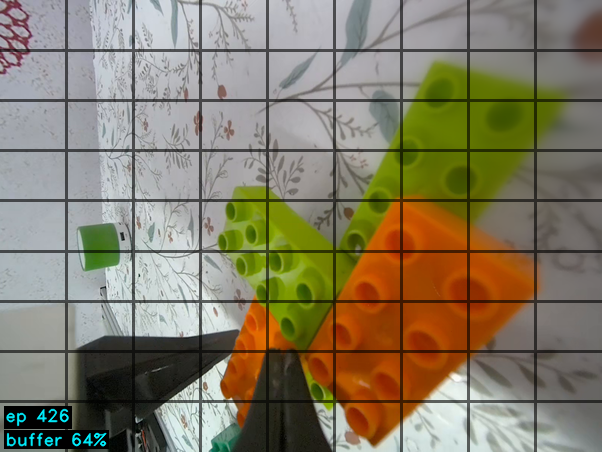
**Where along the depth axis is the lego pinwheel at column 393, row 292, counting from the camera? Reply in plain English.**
7.0 centimetres, roughly.

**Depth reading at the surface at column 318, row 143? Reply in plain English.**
The depth is 12.6 centimetres.

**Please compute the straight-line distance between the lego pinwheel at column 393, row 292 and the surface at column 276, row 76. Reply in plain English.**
Estimated: 12.3 centimetres.

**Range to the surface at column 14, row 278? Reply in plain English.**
47.4 centimetres.

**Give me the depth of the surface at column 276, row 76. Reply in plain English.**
13.9 centimetres or so.

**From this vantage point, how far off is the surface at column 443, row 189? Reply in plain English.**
Somewhere near 7.5 centimetres.

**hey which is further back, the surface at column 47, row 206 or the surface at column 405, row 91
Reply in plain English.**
The surface at column 47, row 206, by depth.

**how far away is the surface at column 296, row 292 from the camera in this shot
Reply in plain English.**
It's roughly 9.1 centimetres from the lens.

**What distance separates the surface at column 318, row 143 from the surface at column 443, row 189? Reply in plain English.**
The distance is about 6.6 centimetres.

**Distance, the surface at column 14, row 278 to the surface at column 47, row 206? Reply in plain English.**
Best guess: 15.2 centimetres.

